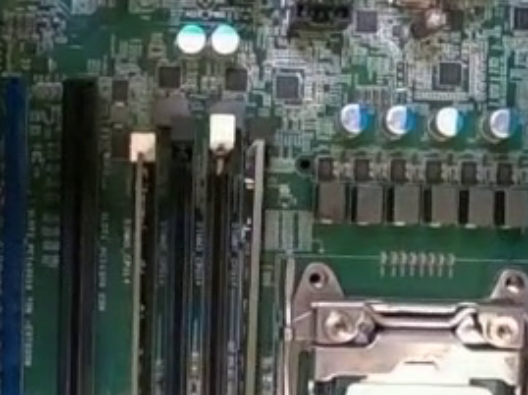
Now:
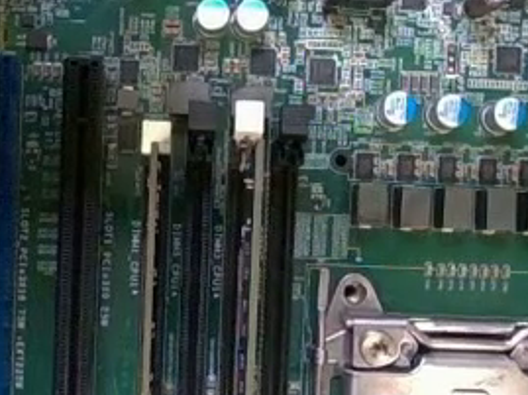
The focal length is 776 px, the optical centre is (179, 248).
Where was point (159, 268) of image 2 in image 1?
[147, 259]
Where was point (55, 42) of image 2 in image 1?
[56, 65]
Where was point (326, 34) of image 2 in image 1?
[291, 54]
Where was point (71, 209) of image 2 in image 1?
[71, 210]
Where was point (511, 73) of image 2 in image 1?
[452, 86]
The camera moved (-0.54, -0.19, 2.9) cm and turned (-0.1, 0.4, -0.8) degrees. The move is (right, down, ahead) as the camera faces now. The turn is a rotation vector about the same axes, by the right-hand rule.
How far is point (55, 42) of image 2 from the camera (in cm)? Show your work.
Same point in image 1: (56, 65)
Lens distortion: small
With the camera's turn undone = (56, 65) rotated by (0.1, -0.4, 0.8) degrees = (53, 62)
Disparity in y = 62 - 42 = 20 px
Pixels from centre = 62 - 248 = -186 px
Depth = (focal length * move down - pixels from centre * move ahead) / disparity = (776 * (-0.19) - (-186) * 2.9) / 20 = (-147.44 - (-539.4)) / 20 = 391.96 / 20 = 19.6 cm
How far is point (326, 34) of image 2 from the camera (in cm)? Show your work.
Same point in image 1: (291, 54)
Lens distortion: small
With the camera's turn undone = (291, 54) rotated by (0.1, -0.4, 0.8) degrees = (288, 54)
Disparity in x = 288 - 326 = -38 px
Pixels from centre = 288 - 179 = 109 px
Depth = (focal length * move right - pixels from centre * move ahead) / disparity = (776 * (-0.54) - 109 * 2.9) / (-38) = (-419.04 - 316.1) / (-38) = -735.14 / (-38) = 19.3 cm
